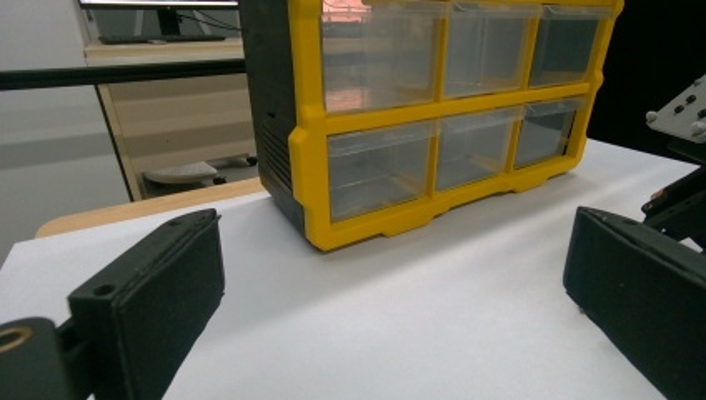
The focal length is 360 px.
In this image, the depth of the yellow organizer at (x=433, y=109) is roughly 32 centimetres.
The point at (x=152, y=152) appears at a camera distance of 128 centimetres.
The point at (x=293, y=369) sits 22 centimetres from the camera.
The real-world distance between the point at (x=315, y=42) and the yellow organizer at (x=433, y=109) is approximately 13 centimetres.
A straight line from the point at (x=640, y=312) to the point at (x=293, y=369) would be 19 centimetres long.
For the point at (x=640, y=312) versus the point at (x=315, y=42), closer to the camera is the point at (x=640, y=312).
